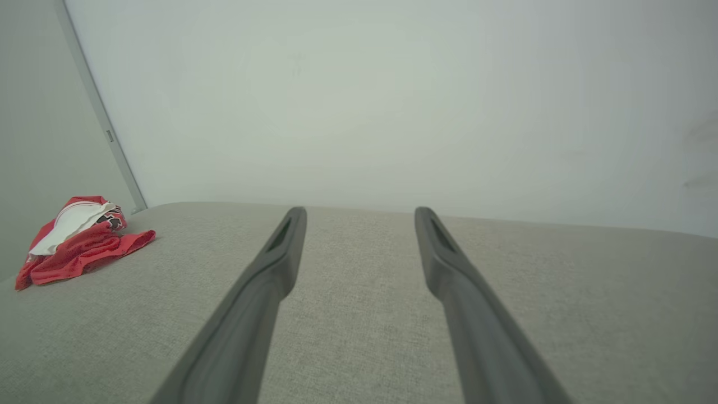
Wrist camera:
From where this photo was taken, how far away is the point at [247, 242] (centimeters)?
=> 41 centimetres
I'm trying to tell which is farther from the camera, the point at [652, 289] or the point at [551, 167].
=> the point at [551, 167]
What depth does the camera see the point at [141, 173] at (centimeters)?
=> 90 centimetres
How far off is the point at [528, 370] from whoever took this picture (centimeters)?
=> 5 centimetres
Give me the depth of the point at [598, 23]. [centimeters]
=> 41 centimetres
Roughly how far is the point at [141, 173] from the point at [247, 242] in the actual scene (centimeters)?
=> 76 centimetres
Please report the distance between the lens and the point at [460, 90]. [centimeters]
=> 51 centimetres
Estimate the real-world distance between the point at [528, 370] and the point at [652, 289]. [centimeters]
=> 34 centimetres
